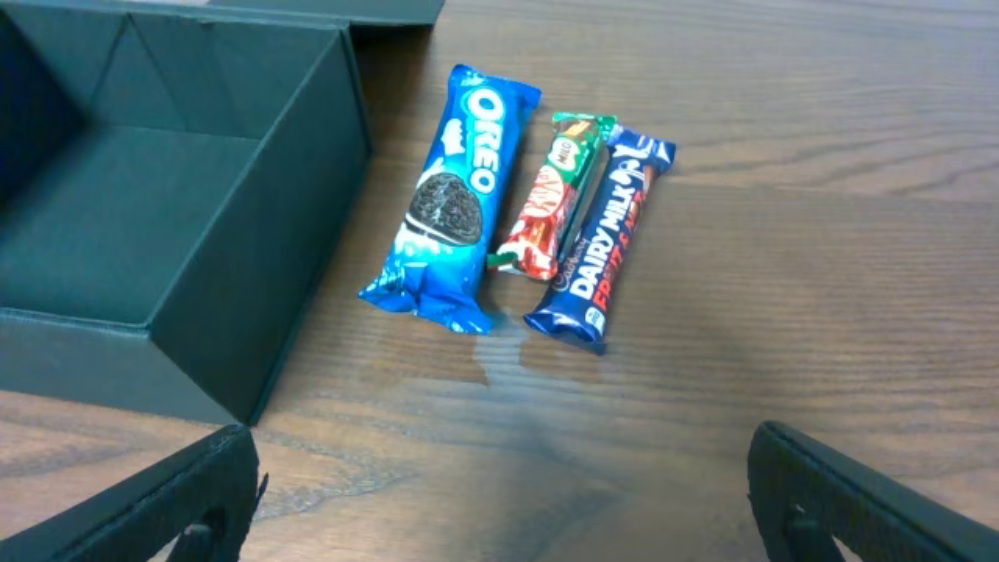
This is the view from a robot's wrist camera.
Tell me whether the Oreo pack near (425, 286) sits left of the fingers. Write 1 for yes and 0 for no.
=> 1
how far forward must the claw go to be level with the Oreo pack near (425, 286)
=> 0.12 metres.
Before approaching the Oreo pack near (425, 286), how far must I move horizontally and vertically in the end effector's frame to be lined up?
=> Left 0.03 metres, down 0.02 metres.
